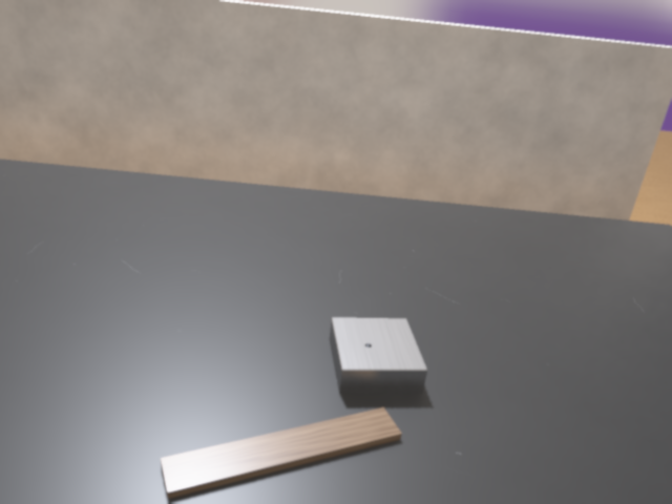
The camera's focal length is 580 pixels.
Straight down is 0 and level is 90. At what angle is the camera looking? About 64°.
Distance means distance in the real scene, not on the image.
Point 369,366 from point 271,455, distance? About 0.097 m.
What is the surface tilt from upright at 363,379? About 0°.
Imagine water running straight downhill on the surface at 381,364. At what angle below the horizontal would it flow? About 3°.
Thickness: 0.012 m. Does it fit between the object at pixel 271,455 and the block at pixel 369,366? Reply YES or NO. YES.
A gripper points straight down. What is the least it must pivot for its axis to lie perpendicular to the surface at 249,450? About 0°.
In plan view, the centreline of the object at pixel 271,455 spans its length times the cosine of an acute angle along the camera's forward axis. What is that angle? About 64°.
